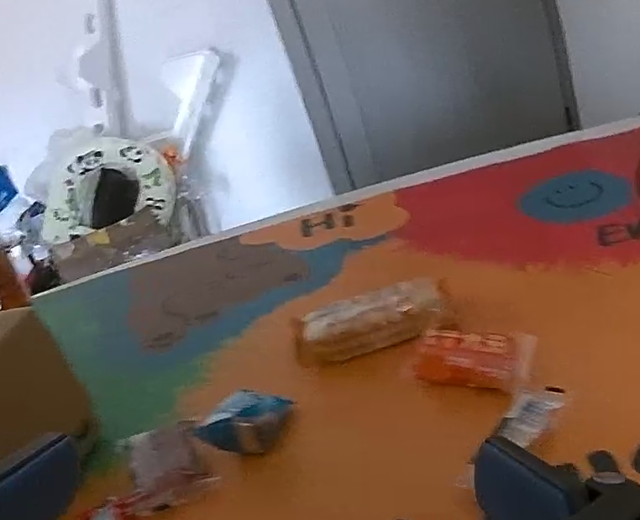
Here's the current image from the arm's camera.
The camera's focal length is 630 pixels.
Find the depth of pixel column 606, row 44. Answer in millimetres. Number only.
1543
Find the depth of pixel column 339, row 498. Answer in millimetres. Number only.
287
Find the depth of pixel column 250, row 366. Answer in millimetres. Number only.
407
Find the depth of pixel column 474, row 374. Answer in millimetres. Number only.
316
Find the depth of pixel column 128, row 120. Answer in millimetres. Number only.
1928
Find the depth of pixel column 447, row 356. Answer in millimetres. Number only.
321
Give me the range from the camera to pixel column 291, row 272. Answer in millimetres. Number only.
512
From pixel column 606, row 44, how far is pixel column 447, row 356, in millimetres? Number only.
1569
